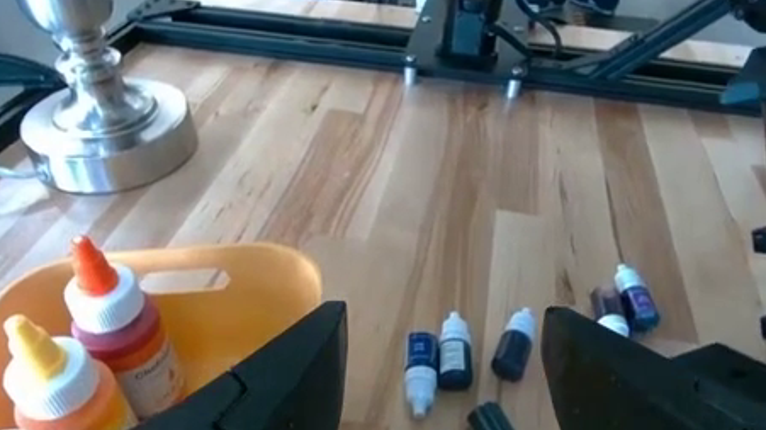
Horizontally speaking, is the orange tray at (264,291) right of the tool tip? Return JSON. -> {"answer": false}
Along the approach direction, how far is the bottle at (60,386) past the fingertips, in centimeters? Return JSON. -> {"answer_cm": 7}
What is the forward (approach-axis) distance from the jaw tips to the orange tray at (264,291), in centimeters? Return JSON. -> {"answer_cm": 16}
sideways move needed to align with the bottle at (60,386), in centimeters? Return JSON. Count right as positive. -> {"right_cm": -13}
